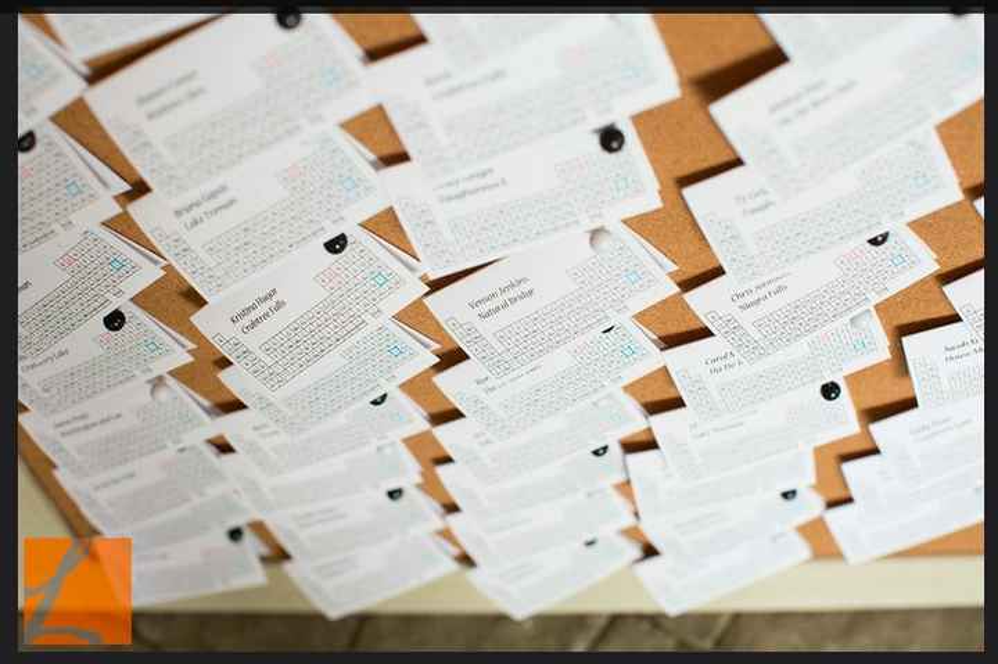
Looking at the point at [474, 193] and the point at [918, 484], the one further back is the point at [918, 484].
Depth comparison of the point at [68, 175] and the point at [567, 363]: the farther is the point at [567, 363].
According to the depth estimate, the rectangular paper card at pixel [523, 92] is 34.7 cm from the camera.
